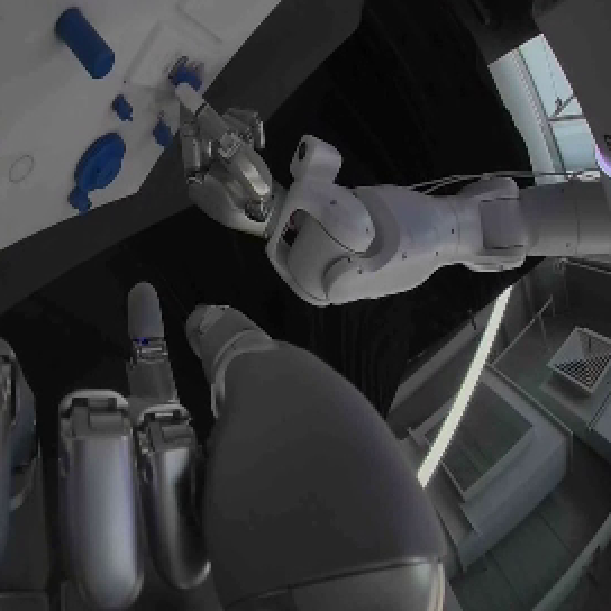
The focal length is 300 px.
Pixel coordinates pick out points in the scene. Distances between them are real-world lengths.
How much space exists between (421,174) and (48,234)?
1451 mm

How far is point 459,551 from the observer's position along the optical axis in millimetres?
1811

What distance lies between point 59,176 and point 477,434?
110.80 inches

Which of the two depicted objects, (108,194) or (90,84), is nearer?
(90,84)

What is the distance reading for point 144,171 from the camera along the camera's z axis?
15.00 inches

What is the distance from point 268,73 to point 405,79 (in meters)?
1.055

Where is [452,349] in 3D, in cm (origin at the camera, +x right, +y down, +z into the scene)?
(153.5, 30.9, 302.7)

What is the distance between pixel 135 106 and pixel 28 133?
134 mm

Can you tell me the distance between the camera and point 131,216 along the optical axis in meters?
0.482

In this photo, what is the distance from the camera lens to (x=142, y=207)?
0.498 m

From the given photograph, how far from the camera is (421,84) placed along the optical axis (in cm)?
128.1

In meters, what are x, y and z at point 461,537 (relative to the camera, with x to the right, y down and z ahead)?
(1.239, 1.263, 1.868)

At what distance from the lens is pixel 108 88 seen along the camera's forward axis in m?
0.195

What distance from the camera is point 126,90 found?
220mm

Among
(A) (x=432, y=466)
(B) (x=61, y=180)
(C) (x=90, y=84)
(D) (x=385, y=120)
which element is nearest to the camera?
(C) (x=90, y=84)

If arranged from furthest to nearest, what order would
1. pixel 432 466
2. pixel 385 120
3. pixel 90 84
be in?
pixel 432 466, pixel 385 120, pixel 90 84

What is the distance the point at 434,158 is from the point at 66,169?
1.500 metres

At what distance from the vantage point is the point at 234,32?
28.5 cm

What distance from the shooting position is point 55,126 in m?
0.159

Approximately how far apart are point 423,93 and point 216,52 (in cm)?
131.8

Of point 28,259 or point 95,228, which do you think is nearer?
point 28,259

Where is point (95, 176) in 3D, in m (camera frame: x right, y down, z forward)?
(-0.200, -0.114, 0.245)

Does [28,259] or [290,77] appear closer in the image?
[28,259]
